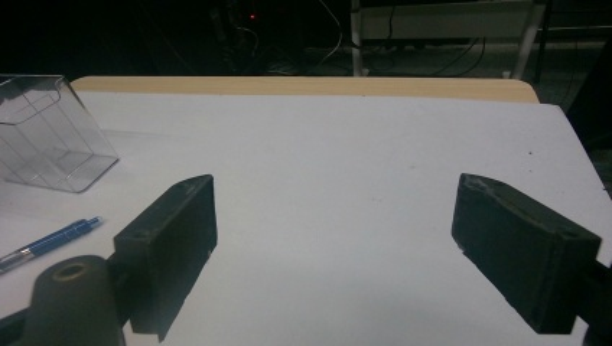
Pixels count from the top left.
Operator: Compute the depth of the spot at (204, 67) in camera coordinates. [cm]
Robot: About 160.7 cm from the camera.
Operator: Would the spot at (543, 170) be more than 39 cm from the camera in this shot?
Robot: nope
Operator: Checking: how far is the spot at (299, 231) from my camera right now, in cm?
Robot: The camera is 24.6 cm from the spot at (299, 231).
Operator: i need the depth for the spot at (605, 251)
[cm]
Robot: Maybe 20.0 cm.
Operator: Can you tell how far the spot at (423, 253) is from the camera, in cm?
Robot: I'd estimate 21.7 cm.
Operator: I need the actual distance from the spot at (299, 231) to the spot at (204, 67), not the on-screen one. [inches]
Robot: Somewhere around 61.8 in.
